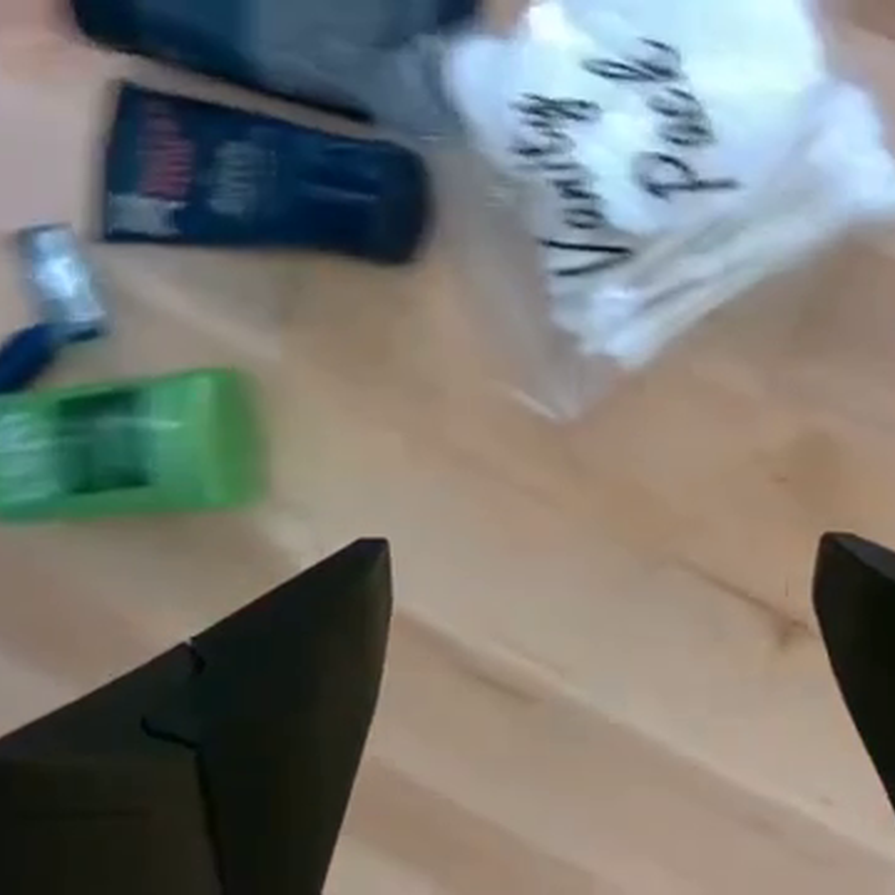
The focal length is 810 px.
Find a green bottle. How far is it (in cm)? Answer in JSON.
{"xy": [142, 446], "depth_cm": 20.5}
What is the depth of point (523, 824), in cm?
22.1
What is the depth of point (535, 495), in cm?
21.2
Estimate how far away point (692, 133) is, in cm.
16.8
